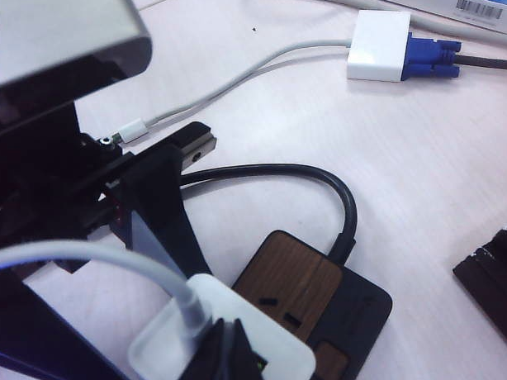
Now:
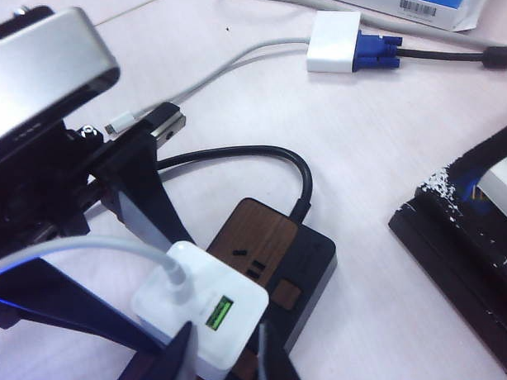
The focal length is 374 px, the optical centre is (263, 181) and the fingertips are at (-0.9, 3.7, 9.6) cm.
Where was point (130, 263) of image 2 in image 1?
[133, 302]
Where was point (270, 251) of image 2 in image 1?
[307, 302]
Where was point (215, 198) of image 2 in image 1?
[236, 226]
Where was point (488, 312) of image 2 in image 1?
out of view
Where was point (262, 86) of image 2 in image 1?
[293, 94]
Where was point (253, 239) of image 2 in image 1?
[286, 284]
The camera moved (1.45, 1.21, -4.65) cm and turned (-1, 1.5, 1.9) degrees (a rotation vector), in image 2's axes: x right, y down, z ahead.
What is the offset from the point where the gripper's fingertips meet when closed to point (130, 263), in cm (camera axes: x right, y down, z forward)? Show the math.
Match in image 1: (133, 302)
Lens distortion: small
Corrected for the turn = (133, 302) rotated by (1, -1.5, -1.9) degrees = (127, 300)
Shift in y = 300 - 263 = 37 px
Pixels from centre = 300 - 181 = 119 px
Depth = (focal length * move down - pixels from centre * move ahead) / shift = (374 * 1.21 - 119 * (-4.65)) / 37 = (452.54 - (-553.35)) / 37 = 1005.89 / 37 = 27.2 cm
Right of the camera = (x - centre x) * depth / focal length = (130 - 263) * 27.2 / 374 = -9.7 cm
Down from the camera = (y - centre y) * depth / focal length = (263 - 181) * 27.2 / 374 = 6.0 cm
From the fingertips = (right, down, depth) - fingertips = (-9.7, 6.0, 27.2) - (-0.9, 3.7, 9.6) = (-8.8, 2.3, 17.6) cm
Between the fingers? no
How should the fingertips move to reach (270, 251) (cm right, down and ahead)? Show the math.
Match in image 1: (307, 302)
Lens distortion: small
Corrected for the turn = (307, 302) rotated by (1, -1.5, -1.9) degrees = (301, 293)
Shift in y = 293 - 251 = 42 px
Pixels from centre = 293 - 181 = 112 px
Depth = (focal length * move down - pixels from centre * move ahead) / shift = (374 * 1.21 - 112 * (-4.65)) / 42 = (452.54 - (-520.8)) / 42 = 973.34 / 42 = 23.2 cm
Right of the camera = (x - centre x) * depth / focal length = (270 - 263) * 23.2 / 374 = 0.4 cm
Down from the camera = (y - centre y) * depth / focal length = (251 - 181) * 23.2 / 374 = 4.3 cm
From the fingertips = (right, down, depth) - fingertips = (0.4, 4.3, 23.2) - (-0.9, 3.7, 9.6) = (1.3, 0.6, 13.6) cm
Between the fingers? no
